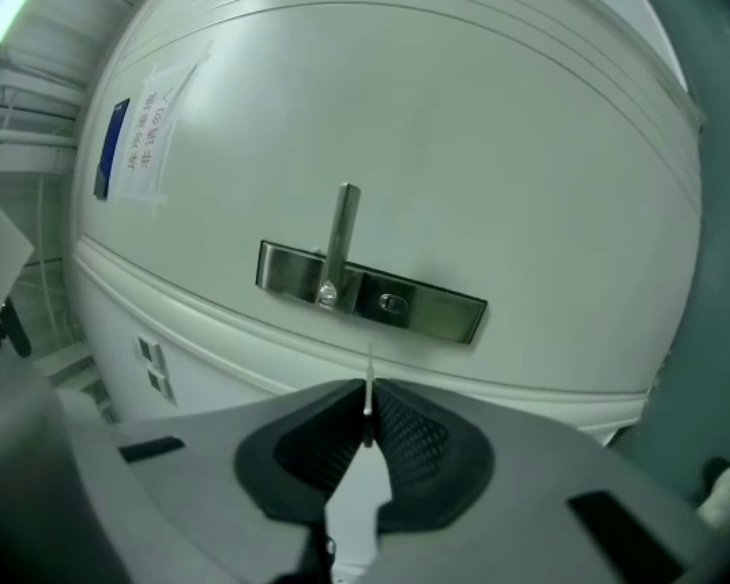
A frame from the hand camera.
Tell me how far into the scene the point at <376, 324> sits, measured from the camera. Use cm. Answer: 28.6cm.
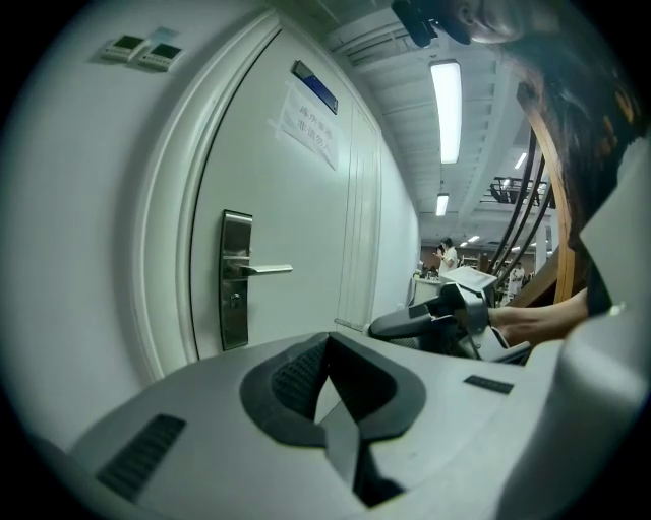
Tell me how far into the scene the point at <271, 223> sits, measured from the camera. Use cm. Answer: 39.1cm.
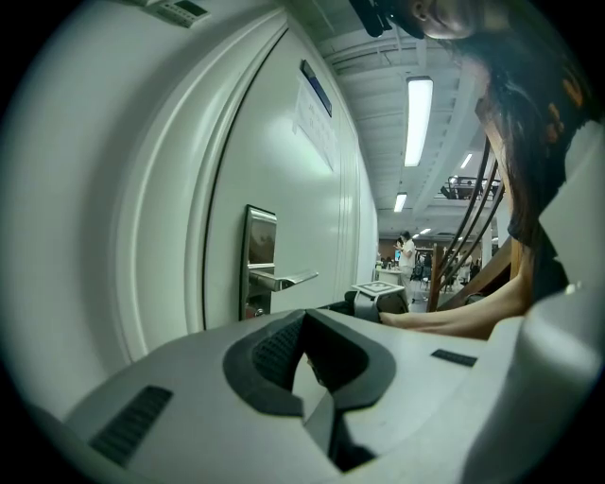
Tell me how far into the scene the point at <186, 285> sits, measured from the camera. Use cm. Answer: 14.8cm.
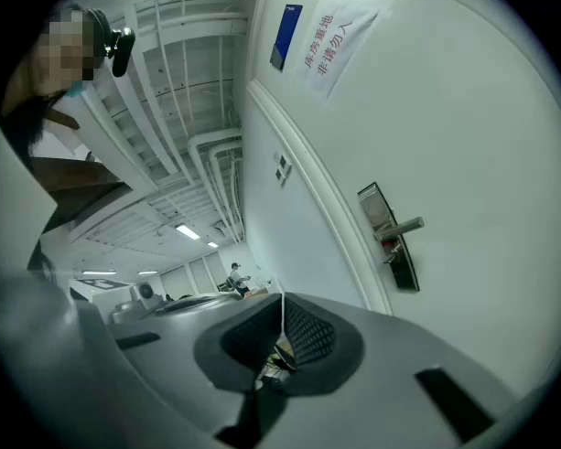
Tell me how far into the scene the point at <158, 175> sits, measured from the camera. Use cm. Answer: 125.6cm.
